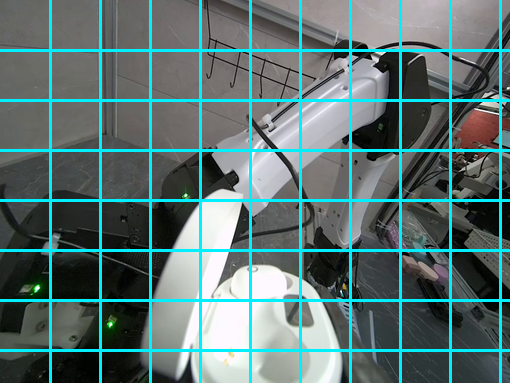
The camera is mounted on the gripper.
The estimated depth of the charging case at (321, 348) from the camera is 6 cm.
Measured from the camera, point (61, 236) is 14 cm away.
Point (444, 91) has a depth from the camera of 54 cm.
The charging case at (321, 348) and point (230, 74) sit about 70 cm from each other.
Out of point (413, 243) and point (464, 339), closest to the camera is point (464, 339).
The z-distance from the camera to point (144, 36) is 65 cm.
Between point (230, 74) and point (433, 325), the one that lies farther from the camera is point (230, 74).
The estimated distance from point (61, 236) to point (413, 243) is 93 cm.
